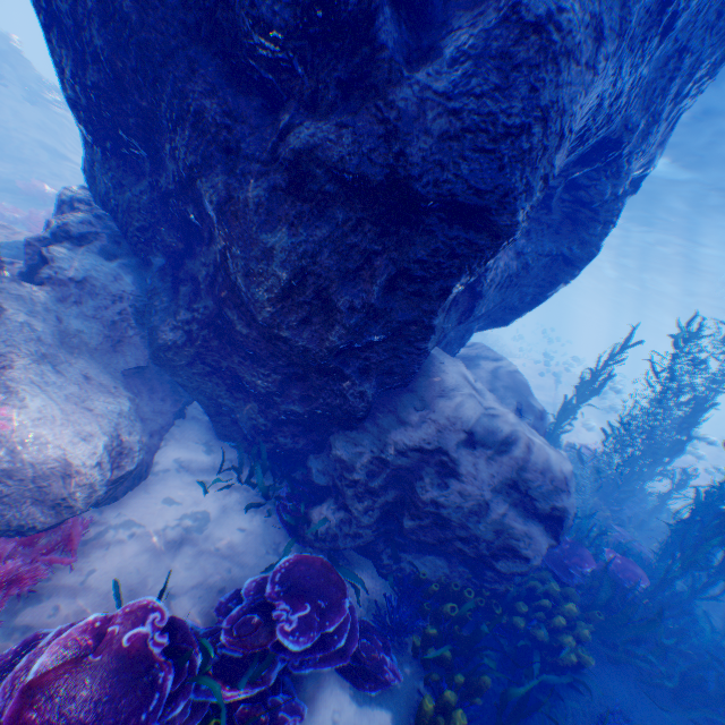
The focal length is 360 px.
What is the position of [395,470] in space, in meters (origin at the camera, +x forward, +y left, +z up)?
(5.27, -0.49, -1.57)

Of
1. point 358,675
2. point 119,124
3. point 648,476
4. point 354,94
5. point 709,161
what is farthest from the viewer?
point 709,161

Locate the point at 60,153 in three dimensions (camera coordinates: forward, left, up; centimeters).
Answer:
(1761, 1467, 1015)

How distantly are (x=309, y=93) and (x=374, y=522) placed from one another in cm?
535

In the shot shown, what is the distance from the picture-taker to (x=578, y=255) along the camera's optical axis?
6648 millimetres

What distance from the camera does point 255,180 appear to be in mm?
3797

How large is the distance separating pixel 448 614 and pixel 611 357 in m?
8.22

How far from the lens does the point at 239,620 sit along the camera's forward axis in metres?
3.51

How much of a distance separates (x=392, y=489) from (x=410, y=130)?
4.47 m

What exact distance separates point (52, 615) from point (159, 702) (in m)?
1.69

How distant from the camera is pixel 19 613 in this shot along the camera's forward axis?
3.28 m

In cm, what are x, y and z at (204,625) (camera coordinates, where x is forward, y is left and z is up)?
(388, 169, -282)

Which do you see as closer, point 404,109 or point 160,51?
point 404,109

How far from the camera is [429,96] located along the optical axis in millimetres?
3395

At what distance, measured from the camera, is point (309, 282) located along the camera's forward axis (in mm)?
4078

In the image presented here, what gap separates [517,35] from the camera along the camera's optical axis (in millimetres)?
3279

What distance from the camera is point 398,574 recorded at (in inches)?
216

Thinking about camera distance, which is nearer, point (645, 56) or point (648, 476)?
point (645, 56)

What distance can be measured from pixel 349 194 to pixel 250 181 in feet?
3.51

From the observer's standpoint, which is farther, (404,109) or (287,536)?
(287,536)

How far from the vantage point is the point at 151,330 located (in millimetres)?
5391

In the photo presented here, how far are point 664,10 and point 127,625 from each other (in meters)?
8.16

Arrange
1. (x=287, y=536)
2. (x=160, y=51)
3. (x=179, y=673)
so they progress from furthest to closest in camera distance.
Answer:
(x=287, y=536)
(x=160, y=51)
(x=179, y=673)
